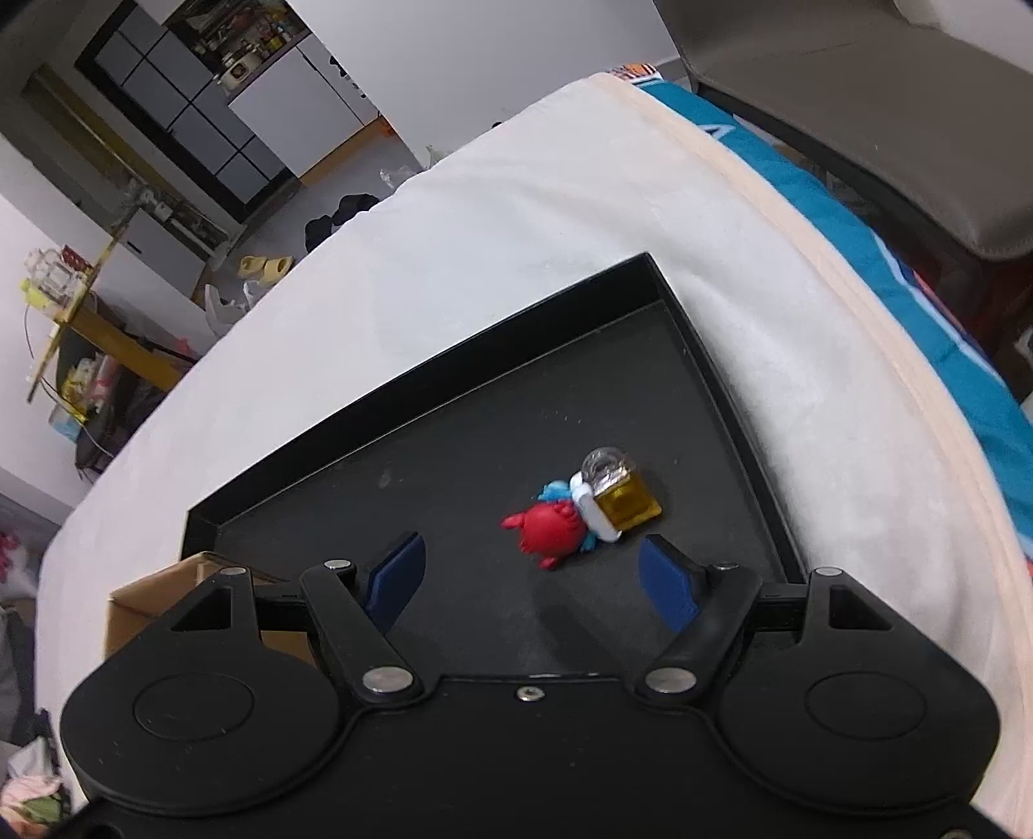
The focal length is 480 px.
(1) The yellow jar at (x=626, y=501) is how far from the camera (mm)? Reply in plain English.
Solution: From the viewpoint of this photo, the yellow jar at (x=626, y=501) is 177 millimetres away.
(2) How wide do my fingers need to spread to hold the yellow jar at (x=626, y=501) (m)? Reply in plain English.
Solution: The true width of the yellow jar at (x=626, y=501) is 0.019 metres.
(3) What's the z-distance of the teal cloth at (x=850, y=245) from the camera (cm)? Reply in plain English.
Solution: The teal cloth at (x=850, y=245) appears at a camera distance of 19.3 centimetres.
